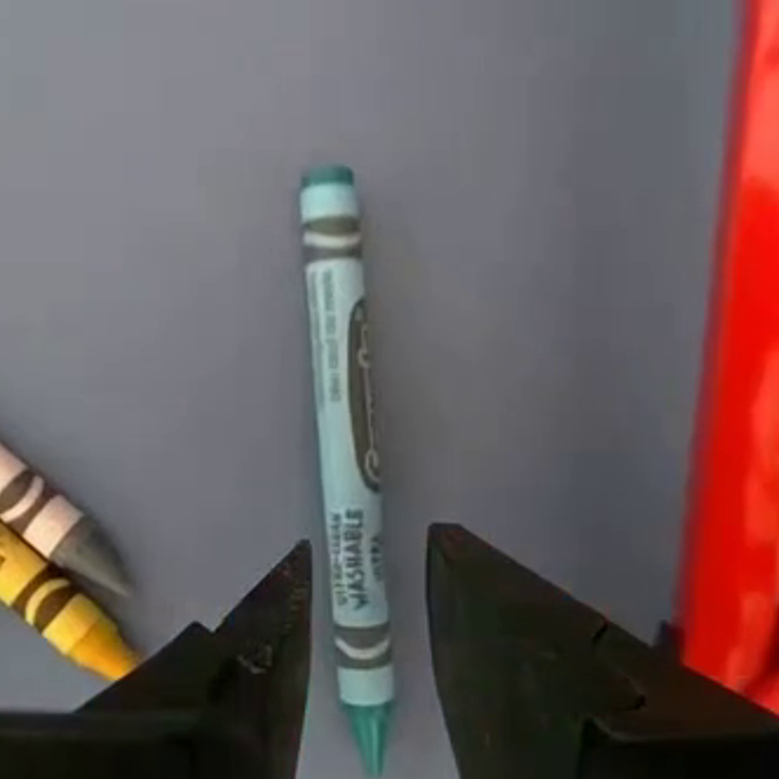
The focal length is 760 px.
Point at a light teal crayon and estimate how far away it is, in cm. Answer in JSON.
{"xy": [327, 198], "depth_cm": 11.0}
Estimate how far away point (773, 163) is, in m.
0.082
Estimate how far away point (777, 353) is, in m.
0.085
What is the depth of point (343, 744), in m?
0.120
